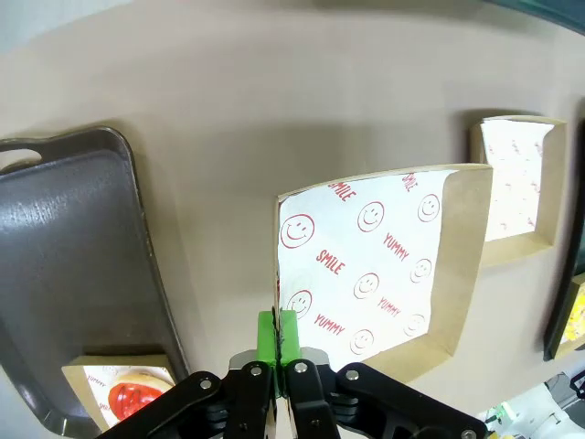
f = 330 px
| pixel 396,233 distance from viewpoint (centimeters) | 18 |
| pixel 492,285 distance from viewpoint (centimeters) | 34 |
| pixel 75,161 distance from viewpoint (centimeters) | 25 |
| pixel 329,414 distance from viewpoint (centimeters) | 8 |
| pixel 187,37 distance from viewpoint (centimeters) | 23 |
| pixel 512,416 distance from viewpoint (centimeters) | 57 |
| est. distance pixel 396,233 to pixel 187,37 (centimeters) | 21 |
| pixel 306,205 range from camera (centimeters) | 15 |
